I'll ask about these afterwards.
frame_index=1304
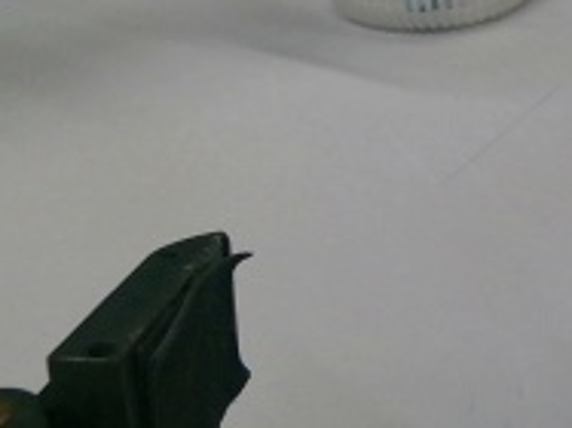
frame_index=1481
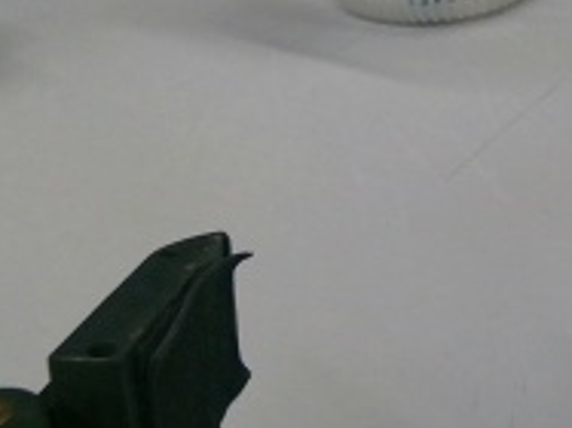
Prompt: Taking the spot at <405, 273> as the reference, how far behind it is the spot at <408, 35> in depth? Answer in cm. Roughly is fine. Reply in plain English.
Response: The additional distance from the camera to the spot at <408, 35>, beyond the spot at <405, 273>, is 14 cm.

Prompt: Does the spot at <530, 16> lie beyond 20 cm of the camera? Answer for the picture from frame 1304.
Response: Yes.

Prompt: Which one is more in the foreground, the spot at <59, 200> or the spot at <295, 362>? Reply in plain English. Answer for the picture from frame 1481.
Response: In the comparison between the spot at <59, 200> and the spot at <295, 362>, the closer to the camera is the spot at <295, 362>.

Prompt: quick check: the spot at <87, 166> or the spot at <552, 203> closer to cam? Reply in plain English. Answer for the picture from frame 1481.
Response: Measured from the camera, the closer of the spot at <87, 166> and the spot at <552, 203> is the spot at <552, 203>.

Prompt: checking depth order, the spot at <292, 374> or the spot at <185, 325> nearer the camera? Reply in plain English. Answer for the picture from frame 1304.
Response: Of the spot at <185, 325> and the spot at <292, 374>, the one nearer the lens is the spot at <185, 325>.

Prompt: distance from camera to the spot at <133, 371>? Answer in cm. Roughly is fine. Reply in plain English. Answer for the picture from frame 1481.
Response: Measured from the camera, the spot at <133, 371> is 7 cm away.

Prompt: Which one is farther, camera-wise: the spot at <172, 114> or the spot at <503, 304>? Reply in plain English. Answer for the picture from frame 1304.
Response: Of the spot at <172, 114> and the spot at <503, 304>, the more distant from the viewpoint is the spot at <172, 114>.

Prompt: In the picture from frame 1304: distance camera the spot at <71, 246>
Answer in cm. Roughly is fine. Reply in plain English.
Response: The depth of the spot at <71, 246> is 26 cm.

